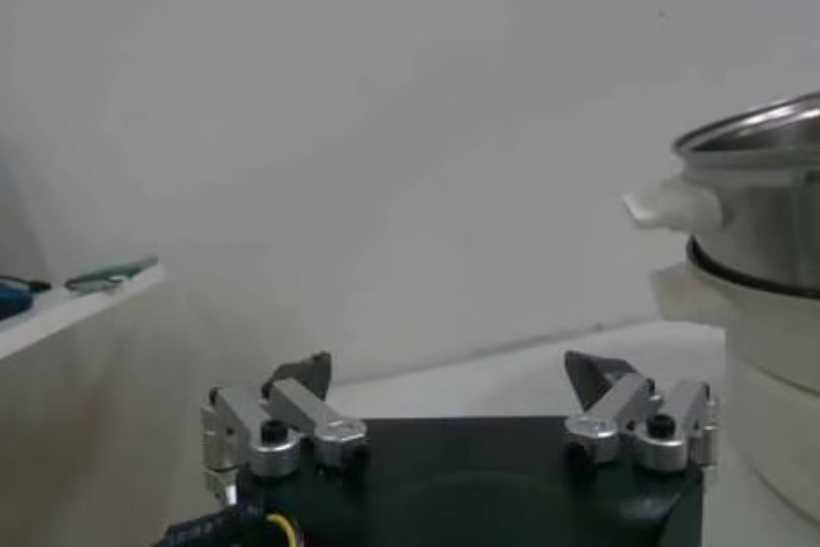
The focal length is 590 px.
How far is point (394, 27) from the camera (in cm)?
64.5
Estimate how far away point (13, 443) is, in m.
0.812
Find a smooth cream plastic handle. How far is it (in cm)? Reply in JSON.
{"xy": [675, 205], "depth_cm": 33.4}
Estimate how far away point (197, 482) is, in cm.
78.7
